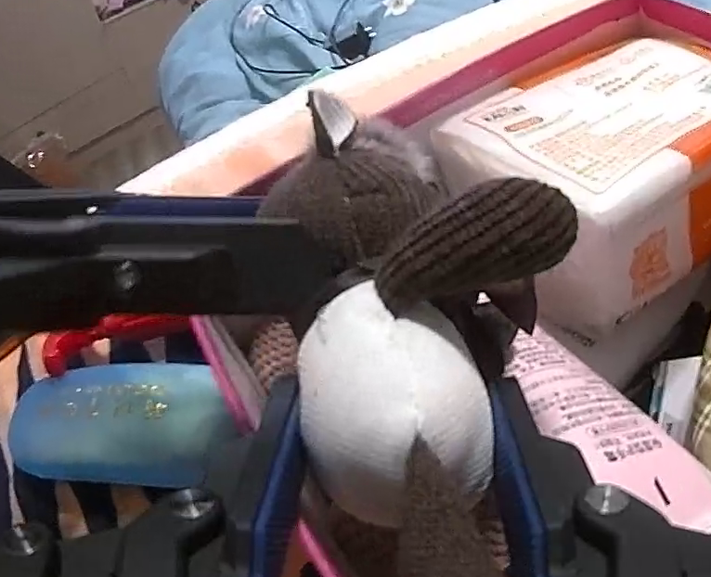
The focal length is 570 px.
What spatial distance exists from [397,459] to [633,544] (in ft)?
0.132

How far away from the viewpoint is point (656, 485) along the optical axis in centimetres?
10.8

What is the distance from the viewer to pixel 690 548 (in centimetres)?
6.6

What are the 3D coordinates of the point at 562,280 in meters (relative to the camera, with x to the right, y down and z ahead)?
(0.064, -0.002, 0.169)

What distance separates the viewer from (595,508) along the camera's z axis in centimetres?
7.3

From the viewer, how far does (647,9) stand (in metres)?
0.217

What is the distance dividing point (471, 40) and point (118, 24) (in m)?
1.884

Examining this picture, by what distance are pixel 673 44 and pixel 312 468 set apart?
224 millimetres

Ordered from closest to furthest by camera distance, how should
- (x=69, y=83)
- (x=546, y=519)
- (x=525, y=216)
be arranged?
(x=546, y=519) < (x=525, y=216) < (x=69, y=83)

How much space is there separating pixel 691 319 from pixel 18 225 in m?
0.223

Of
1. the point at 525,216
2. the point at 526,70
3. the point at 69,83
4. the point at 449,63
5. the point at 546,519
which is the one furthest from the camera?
the point at 69,83

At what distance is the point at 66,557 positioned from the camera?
0.231 feet

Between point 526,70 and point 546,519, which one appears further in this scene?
point 526,70

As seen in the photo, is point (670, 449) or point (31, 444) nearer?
point (670, 449)

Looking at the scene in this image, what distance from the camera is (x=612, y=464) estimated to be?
115 mm

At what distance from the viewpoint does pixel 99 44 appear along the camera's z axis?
1859 mm

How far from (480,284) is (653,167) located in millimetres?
84

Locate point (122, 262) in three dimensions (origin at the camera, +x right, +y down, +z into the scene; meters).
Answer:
(-0.040, -0.004, 0.092)

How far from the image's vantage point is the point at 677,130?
15.8 cm

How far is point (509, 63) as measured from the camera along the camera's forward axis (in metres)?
0.208

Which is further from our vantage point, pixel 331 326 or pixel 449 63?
pixel 449 63

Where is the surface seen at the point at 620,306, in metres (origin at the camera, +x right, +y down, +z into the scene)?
(0.082, 0.006, 0.163)

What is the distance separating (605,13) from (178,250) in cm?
21.8
